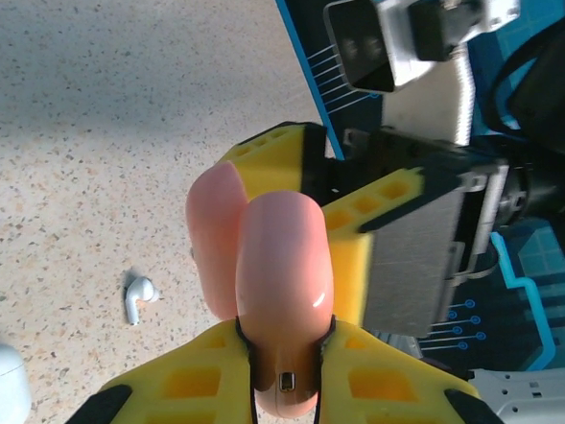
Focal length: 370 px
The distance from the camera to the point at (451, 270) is 5.3 in.
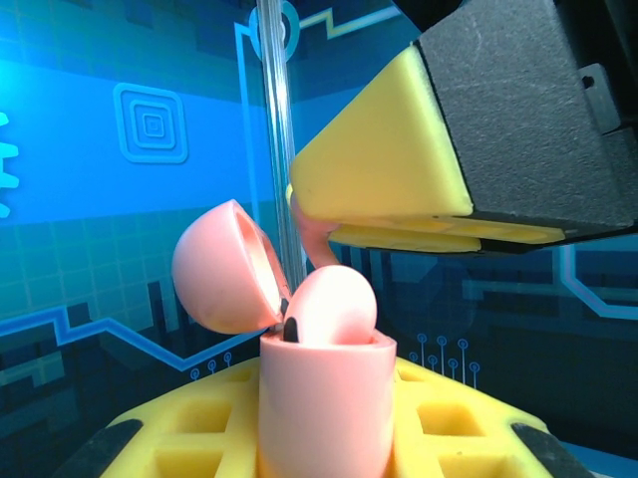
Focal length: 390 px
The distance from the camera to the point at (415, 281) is 27.6 in.
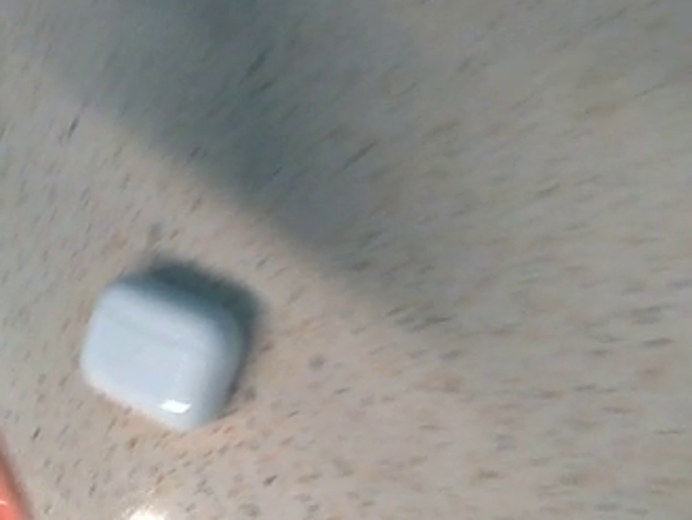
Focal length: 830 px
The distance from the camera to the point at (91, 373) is 11.1 in.
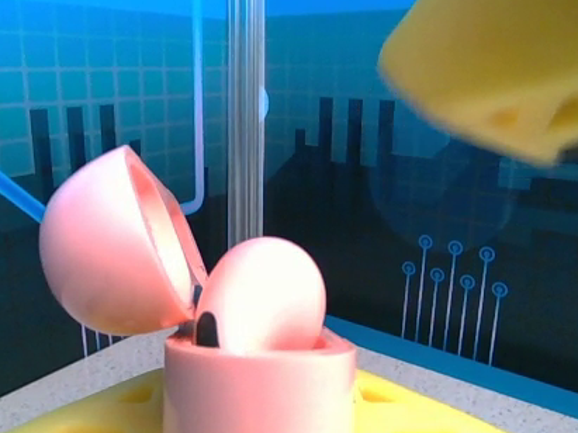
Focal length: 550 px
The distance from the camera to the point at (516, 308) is 25.3 in.
